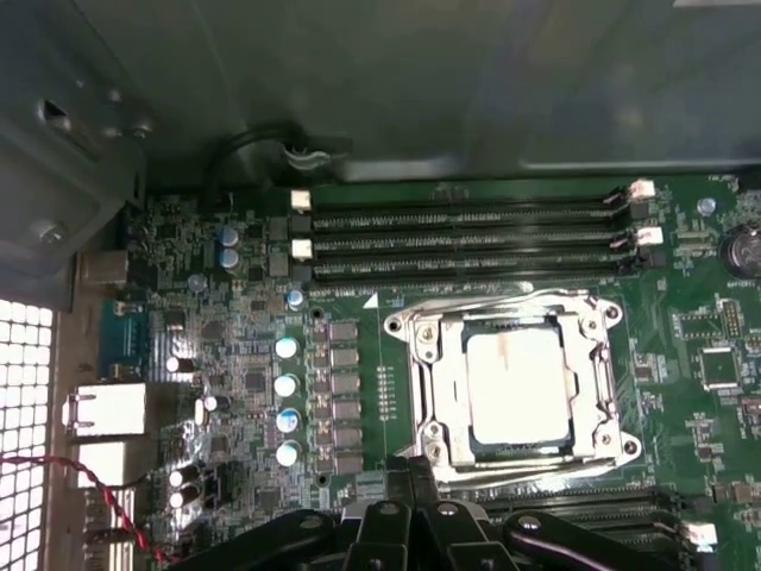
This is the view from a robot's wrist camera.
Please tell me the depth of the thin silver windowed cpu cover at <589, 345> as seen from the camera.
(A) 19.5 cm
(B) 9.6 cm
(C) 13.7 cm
A
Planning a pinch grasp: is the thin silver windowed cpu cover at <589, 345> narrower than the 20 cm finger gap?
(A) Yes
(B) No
A
